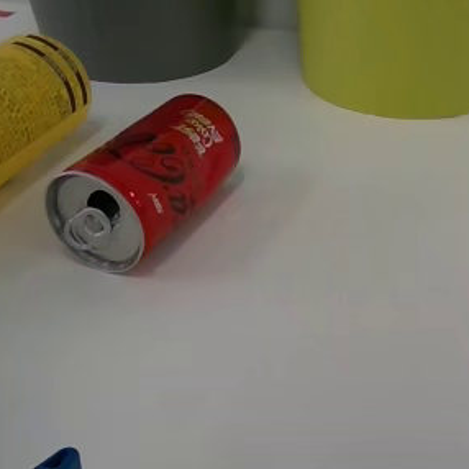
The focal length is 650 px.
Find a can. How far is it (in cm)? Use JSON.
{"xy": [145, 177], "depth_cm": 29.0}
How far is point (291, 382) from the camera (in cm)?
25.6
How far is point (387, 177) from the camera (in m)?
0.393
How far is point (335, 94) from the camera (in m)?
0.475
